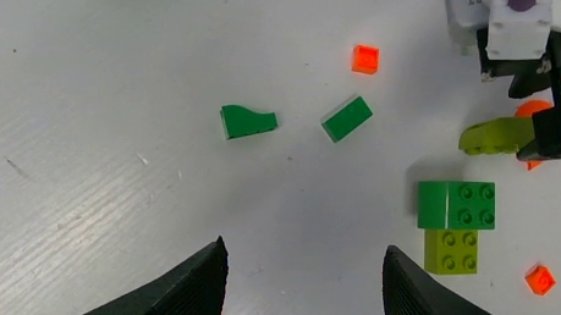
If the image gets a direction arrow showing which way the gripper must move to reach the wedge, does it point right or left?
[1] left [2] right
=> [1]
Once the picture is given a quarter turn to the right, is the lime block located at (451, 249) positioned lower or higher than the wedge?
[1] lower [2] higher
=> [1]
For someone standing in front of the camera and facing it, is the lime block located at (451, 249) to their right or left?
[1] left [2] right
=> [1]
